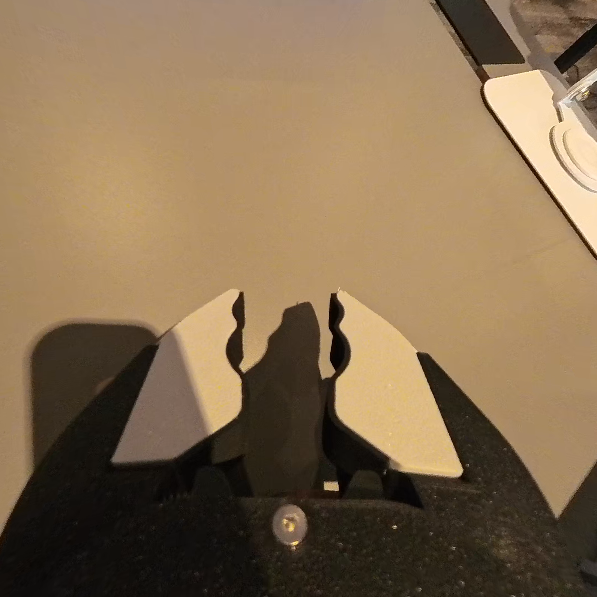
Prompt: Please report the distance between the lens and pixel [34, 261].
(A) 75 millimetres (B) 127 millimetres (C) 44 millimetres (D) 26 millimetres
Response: B

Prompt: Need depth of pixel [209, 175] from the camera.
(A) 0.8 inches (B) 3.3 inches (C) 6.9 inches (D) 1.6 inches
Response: C

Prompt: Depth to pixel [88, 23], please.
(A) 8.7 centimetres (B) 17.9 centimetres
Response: B

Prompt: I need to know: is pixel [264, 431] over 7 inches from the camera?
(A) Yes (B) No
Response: B

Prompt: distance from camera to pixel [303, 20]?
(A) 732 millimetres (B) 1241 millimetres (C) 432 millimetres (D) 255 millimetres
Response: D

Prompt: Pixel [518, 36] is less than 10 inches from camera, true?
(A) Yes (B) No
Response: B

